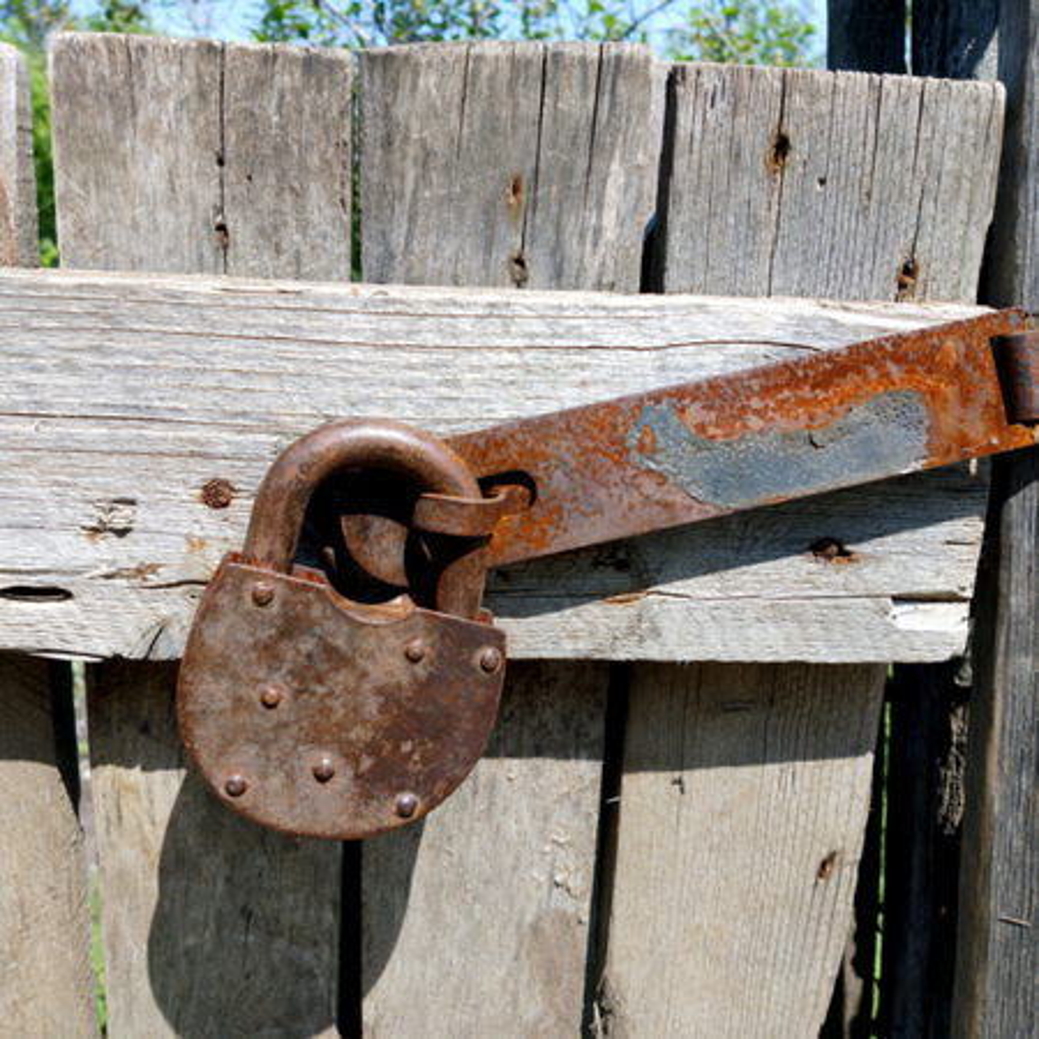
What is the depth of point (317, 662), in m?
0.574
